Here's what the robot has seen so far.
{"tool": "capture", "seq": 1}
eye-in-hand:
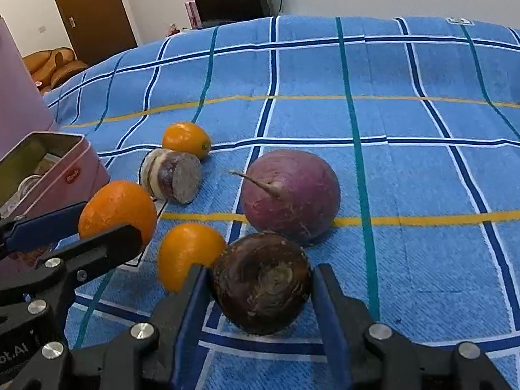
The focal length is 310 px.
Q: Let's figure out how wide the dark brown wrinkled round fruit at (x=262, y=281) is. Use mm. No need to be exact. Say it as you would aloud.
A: thirty-seven millimetres
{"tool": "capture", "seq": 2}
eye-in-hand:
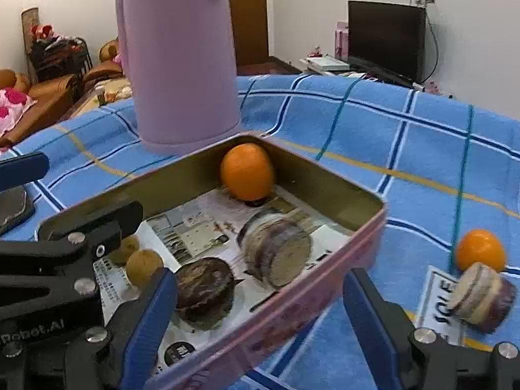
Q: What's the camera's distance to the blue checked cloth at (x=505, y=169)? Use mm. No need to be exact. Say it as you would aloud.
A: two hundred fifty millimetres
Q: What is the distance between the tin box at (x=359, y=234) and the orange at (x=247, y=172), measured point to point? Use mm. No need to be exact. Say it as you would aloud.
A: one hundred ten millimetres
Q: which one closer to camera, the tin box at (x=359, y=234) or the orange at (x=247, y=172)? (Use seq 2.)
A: the tin box
